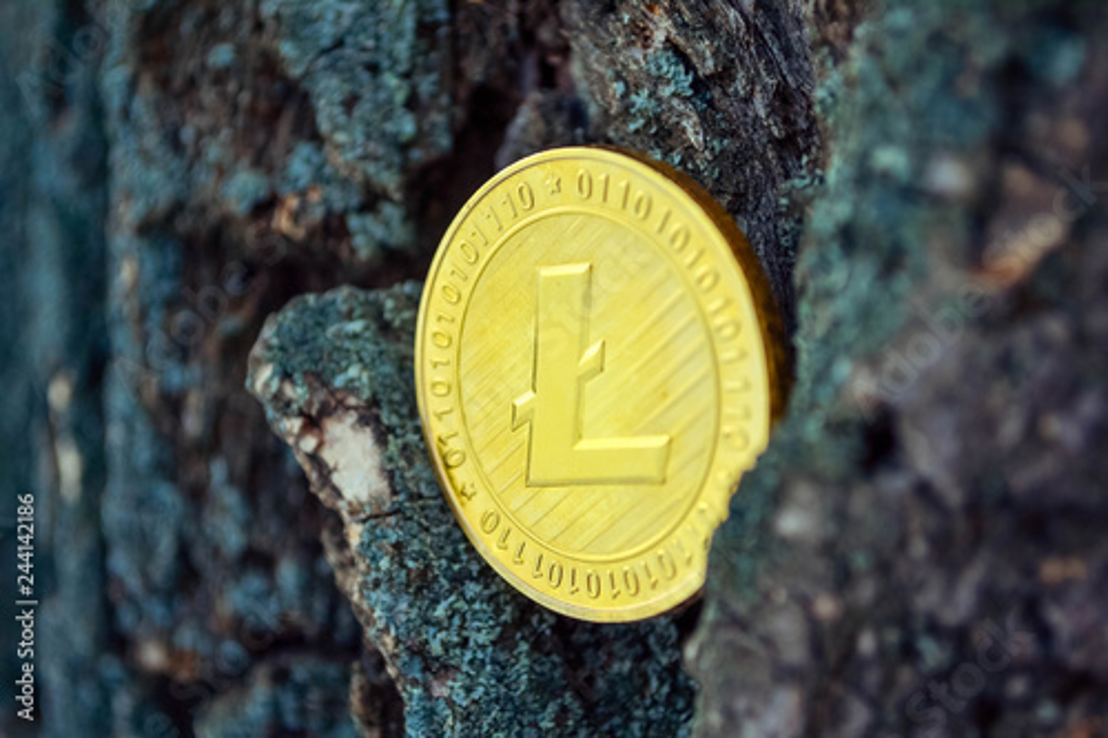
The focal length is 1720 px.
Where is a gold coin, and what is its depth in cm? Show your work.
Pixel: (594, 380)
Opposite edges: (590, 149), (603, 619)
Apparent size = √((603 − 590)² + (619 − 149)²) = 470 px
Real size ≈ 3.9 cm
Distance from the camera = focal length × real size / apparent size = 1720 × 3.9 / 470 = 14.3 cm
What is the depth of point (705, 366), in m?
0.135
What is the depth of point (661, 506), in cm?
13.8
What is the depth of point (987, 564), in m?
0.117
